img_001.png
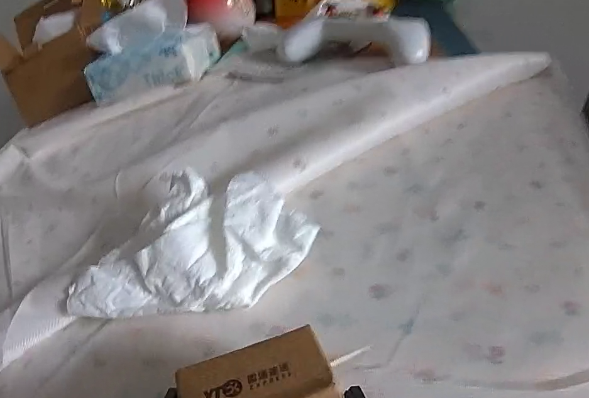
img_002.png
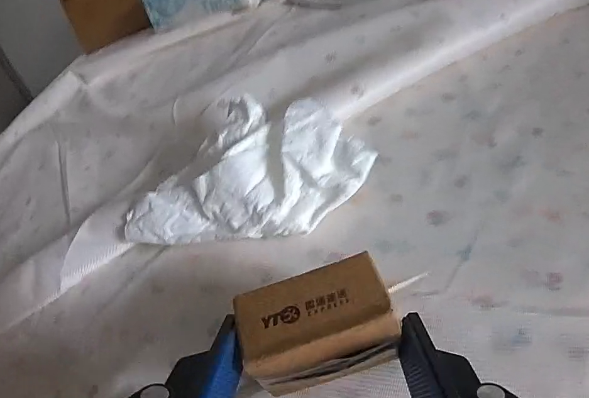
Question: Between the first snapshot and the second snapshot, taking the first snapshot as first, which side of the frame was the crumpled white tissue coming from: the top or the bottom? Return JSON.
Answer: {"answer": "the bottom"}

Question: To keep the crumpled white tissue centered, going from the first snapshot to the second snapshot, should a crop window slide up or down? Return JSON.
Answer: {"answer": "up"}

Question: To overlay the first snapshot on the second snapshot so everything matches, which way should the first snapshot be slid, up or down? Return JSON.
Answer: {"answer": "up"}

